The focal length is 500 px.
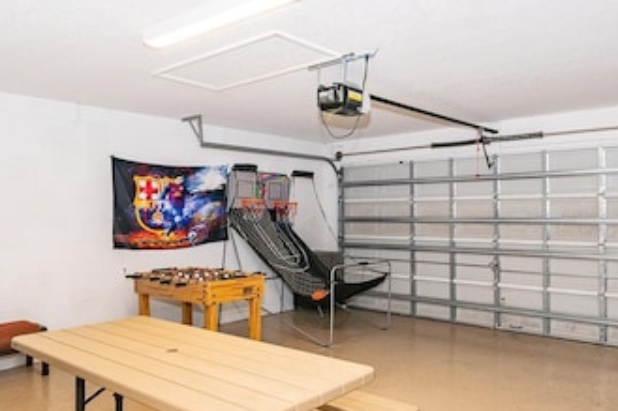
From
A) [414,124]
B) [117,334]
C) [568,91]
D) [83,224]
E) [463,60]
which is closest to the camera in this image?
[117,334]

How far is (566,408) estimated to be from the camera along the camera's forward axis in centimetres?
329

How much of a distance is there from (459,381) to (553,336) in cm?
205

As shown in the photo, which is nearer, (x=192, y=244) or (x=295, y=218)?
(x=192, y=244)

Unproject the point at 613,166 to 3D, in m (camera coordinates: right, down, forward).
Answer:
(3.18, -0.41, 4.94)

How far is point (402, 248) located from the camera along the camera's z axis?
21.9 ft

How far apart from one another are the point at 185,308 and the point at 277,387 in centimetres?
348

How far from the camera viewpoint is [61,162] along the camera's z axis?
5.00 metres

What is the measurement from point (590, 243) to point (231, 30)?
14.0 feet

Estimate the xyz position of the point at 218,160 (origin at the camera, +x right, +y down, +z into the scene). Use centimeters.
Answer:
(-107, -54, 629)

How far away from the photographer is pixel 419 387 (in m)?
3.80

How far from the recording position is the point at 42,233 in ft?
16.0

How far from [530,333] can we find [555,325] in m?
0.29

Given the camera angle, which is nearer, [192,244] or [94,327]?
[94,327]

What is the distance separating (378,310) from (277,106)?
11.3 feet

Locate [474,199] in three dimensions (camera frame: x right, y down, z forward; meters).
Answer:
(2.07, -0.06, 6.03)

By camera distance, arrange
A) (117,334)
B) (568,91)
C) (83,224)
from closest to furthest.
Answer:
(117,334), (568,91), (83,224)

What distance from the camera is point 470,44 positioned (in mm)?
3170

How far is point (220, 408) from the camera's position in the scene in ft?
5.67

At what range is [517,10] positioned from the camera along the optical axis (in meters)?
2.63

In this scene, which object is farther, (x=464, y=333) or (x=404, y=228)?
(x=404, y=228)

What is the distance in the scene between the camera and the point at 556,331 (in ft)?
17.4

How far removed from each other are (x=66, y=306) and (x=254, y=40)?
11.0ft
